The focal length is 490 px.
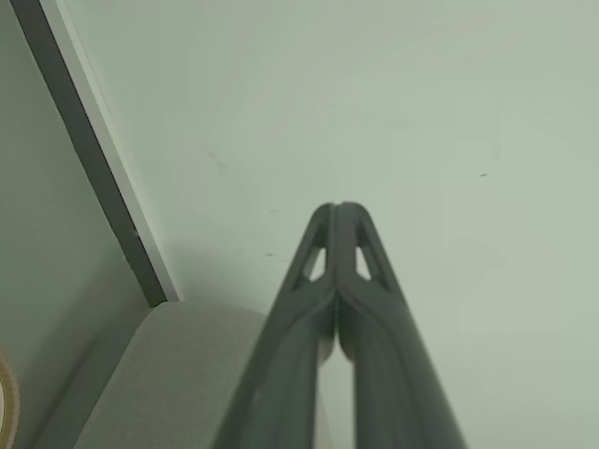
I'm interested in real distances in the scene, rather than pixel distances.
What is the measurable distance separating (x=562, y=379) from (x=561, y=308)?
0.500 feet

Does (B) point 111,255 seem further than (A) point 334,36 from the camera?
Yes

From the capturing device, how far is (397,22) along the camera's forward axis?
1.787ft

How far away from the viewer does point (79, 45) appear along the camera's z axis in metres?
0.60

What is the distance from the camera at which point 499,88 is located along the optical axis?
22.55 inches

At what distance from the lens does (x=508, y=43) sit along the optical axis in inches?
21.29

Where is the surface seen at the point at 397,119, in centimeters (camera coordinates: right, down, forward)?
(12.8, -13.5, 61.2)

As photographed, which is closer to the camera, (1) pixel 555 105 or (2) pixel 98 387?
(1) pixel 555 105

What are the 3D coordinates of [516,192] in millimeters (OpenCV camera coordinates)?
(297, -44, 638)

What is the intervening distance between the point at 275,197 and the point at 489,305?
357 mm

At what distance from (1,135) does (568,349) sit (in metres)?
0.87

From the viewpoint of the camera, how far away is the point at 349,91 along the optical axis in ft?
1.96

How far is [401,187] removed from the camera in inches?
26.20

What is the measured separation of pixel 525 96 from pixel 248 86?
1.134 feet

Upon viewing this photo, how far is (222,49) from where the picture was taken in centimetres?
58.5

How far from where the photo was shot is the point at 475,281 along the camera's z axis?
69.5cm

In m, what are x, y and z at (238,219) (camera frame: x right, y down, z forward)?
(-0.087, -0.008, 0.725)

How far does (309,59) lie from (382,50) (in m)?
0.09

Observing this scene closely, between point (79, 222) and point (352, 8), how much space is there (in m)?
0.50

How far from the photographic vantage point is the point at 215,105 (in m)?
0.63

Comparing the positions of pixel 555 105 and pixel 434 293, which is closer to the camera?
pixel 555 105
